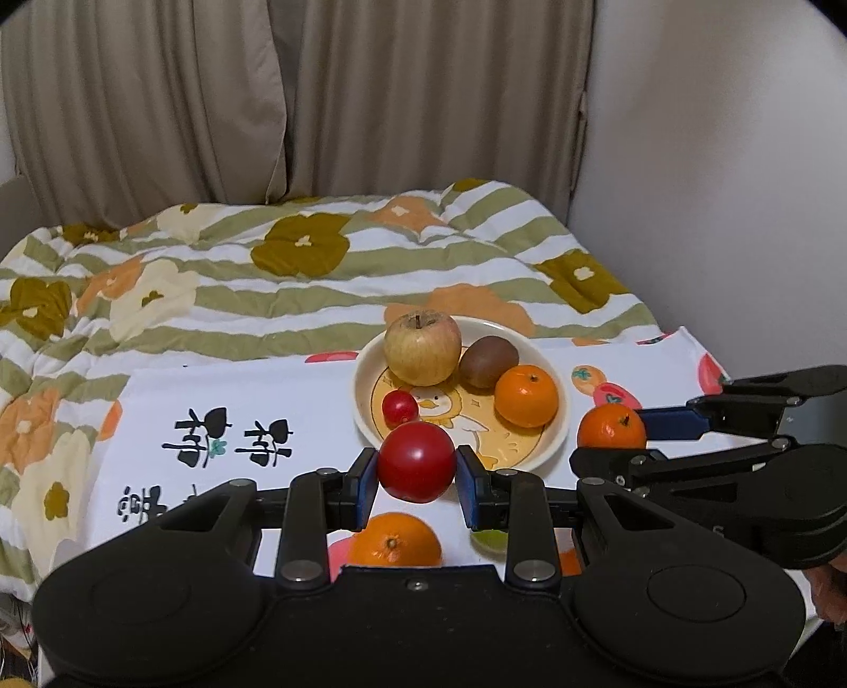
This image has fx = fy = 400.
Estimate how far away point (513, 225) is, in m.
1.03
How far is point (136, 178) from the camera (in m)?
1.01
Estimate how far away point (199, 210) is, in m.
1.04
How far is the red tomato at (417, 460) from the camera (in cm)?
14.8
